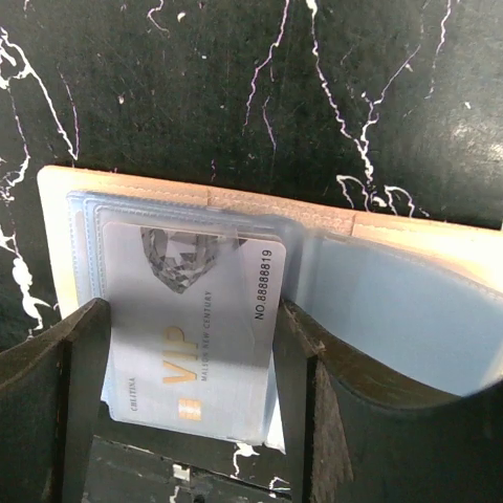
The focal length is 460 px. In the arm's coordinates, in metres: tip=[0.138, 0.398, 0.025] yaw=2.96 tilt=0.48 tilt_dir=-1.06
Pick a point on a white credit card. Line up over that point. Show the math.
White credit card: pixel (190, 282)
Where the gripper would land: (190, 310)
Error right in the image ≈ 0.002 m
Error up in the image ≈ 0.014 m
Image right, in the arm's axes = (cos(yaw), sin(yaw)) = (cos(2.96), sin(2.96)) = (-0.984, 0.181)
Image up, in the arm's axes = (-sin(yaw), cos(yaw)) = (-0.181, -0.984)
Move = error right * image right + error up * image up = 0.002 * (-0.984, 0.181) + 0.014 * (-0.181, -0.984) = (-0.005, -0.013) m
Target = tip + move = (0.138, 0.398) + (-0.005, -0.013) = (0.133, 0.385) m
Length of the move = sqrt((-0.005)^2 + (-0.013)^2) = 0.014 m
Lined up already (within 0.02 m)? 0.014 < 0.02, so yes
